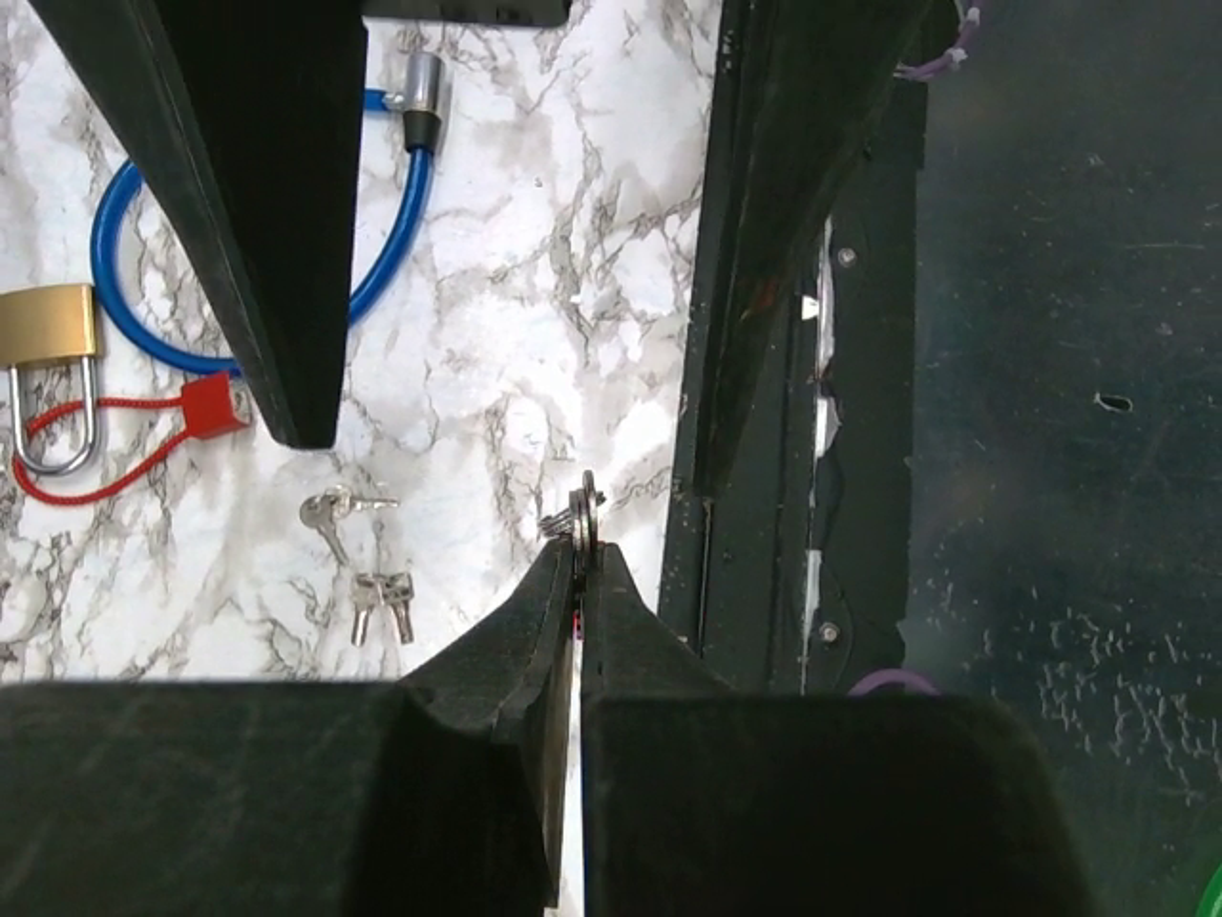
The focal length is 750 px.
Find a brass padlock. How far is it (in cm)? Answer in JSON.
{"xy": [48, 323], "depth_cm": 43.7}
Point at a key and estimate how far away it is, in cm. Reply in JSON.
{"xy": [316, 514], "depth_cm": 44.5}
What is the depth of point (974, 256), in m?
0.496
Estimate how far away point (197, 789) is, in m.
0.030
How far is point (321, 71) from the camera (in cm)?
11.1
